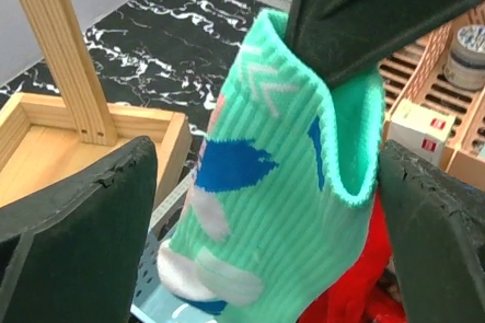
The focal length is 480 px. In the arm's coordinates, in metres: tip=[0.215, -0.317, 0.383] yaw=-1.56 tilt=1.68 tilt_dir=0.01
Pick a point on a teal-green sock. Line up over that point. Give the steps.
Teal-green sock: pixel (314, 188)
Going straight down, the gripper lands: below the picture
Error right in the picture ≈ 0.017 m
Error up in the picture ≈ 0.001 m
Picture right, in the arm's axes = (cos(yaw), sin(yaw)) = (cos(-1.56), sin(-1.56)) = (0.011, -1.000)
Picture up, in the arm's axes = (-sin(yaw), cos(yaw)) = (1.000, 0.011)
Move = error right × picture right + error up × picture up = 0.017 × (0.011, -1.000) + 0.001 × (1.000, 0.011) = (0.001, -0.017) m
New position = tip + move = (0.215, -0.317) + (0.001, -0.017) = (0.216, -0.334) m
Length of the move = √(0.001² + (-0.017)²) = 0.017 m
Already lined up (within 0.02 m)? 0.017 < 0.02, so yes
